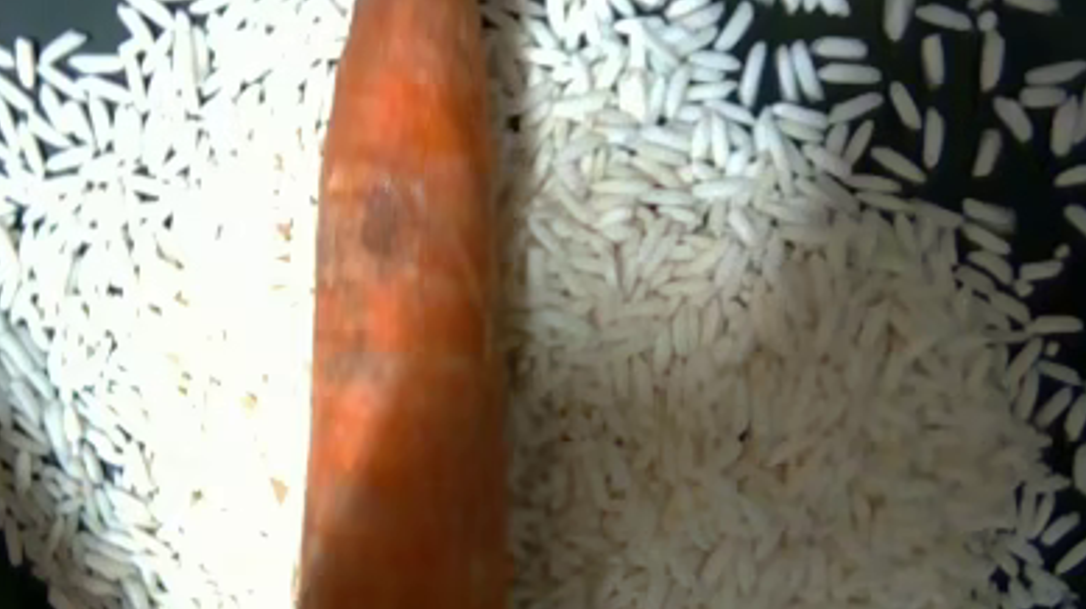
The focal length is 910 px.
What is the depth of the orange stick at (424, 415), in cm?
10.2
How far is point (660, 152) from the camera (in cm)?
10.8
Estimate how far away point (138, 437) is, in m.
0.119
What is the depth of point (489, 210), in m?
0.098
